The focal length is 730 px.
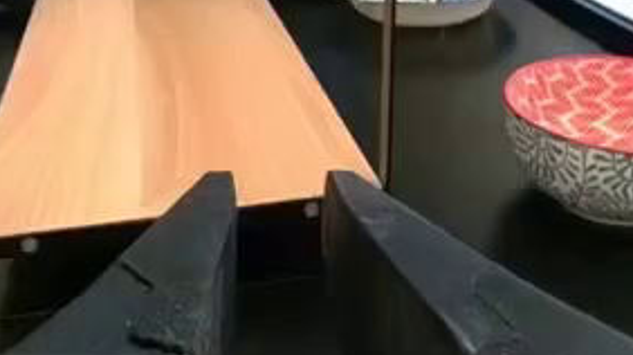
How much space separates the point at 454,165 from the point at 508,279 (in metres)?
0.40

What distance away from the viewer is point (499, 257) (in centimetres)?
39.1

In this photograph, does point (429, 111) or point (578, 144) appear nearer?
point (578, 144)

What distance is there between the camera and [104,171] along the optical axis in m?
0.37

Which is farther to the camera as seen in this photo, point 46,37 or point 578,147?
point 46,37

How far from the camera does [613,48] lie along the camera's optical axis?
63.3 centimetres

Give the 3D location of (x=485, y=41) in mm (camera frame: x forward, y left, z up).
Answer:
(650, -146, 119)

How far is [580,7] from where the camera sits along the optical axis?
68.9cm

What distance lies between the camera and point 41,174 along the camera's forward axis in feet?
1.20

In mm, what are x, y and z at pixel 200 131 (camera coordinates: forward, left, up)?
(402, 65, 26)

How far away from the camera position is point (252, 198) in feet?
1.14

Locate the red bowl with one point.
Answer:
(631, 131)

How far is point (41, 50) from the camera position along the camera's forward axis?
508mm

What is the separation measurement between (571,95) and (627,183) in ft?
0.32

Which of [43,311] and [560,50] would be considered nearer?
[43,311]

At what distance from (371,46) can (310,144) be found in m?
0.27

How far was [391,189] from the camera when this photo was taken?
44.5 centimetres
